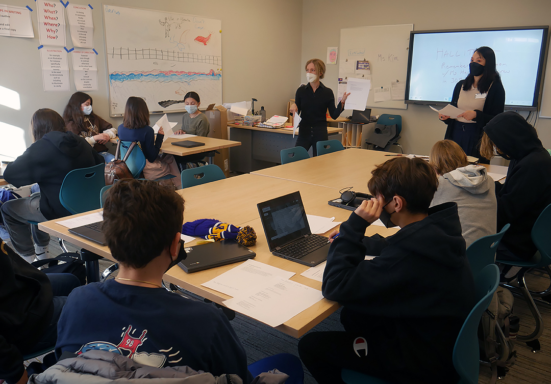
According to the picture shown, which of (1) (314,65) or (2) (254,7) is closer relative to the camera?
(1) (314,65)

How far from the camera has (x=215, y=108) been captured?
236 inches

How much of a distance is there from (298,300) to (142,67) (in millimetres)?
4874

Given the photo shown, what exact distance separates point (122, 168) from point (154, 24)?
2624 millimetres

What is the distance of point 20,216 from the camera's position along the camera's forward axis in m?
3.03

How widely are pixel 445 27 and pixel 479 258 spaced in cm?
564

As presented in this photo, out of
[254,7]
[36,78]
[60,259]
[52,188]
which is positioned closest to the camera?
[60,259]

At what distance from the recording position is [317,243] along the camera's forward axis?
5.88 feet

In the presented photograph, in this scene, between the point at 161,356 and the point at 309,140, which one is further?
the point at 309,140

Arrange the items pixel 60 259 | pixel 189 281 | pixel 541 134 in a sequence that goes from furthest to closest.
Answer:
pixel 541 134 → pixel 60 259 → pixel 189 281

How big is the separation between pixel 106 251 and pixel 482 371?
1938 mm

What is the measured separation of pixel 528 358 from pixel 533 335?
0.13 m

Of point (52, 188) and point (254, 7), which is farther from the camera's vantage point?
point (254, 7)

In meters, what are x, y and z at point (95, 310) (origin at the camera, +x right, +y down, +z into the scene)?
(-0.40, 0.26, 0.90)

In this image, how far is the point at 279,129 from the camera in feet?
18.6

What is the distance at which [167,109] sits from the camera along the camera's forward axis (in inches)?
230

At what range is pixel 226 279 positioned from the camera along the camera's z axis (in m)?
1.46

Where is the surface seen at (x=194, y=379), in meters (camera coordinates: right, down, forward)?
(-0.15, 0.34, 0.75)

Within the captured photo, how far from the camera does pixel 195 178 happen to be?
9.36 ft

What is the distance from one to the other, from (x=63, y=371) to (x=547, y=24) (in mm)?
6766

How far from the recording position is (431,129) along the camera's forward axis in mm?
6656

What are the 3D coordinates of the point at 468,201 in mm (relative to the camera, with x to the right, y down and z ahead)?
(979, 50, 2082)

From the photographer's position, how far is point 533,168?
2426mm
